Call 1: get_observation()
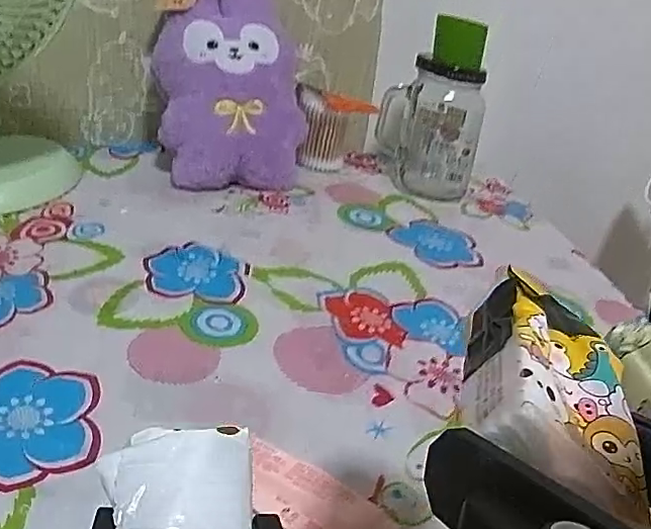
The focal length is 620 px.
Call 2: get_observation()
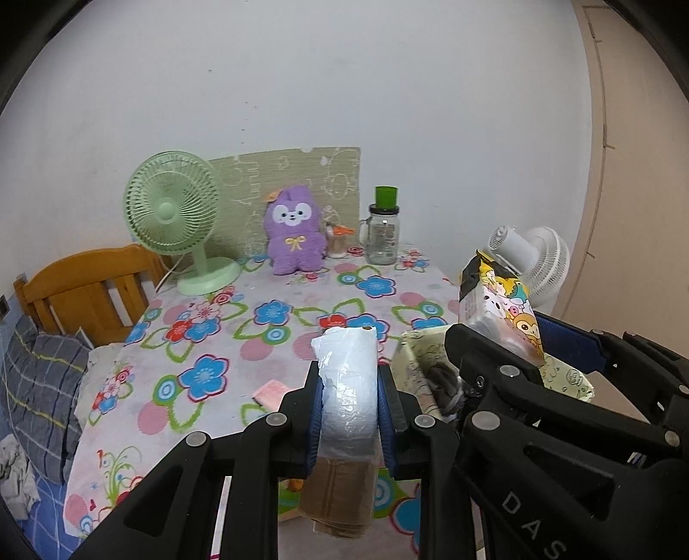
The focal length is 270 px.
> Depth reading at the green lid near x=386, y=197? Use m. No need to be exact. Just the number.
0.56
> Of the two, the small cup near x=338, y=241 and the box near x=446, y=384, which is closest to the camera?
box
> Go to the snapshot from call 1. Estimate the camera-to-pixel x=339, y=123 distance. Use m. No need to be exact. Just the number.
0.63
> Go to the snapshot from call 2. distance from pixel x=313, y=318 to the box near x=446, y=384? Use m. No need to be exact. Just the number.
0.26
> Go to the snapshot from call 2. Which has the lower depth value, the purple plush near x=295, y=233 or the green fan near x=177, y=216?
green fan
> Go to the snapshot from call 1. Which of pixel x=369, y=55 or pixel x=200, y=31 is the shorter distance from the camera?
pixel x=200, y=31
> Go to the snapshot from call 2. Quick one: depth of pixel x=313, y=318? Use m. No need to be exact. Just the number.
0.46
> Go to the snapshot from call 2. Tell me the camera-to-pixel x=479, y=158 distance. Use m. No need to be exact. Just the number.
0.66
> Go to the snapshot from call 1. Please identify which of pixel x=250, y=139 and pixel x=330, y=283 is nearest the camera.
pixel x=330, y=283
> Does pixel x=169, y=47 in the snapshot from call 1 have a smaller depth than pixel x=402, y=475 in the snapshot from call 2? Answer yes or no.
no
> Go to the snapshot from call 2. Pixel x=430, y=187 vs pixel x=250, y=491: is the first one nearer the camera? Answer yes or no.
no
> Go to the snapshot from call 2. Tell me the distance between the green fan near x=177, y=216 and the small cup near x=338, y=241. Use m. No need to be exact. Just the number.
0.38
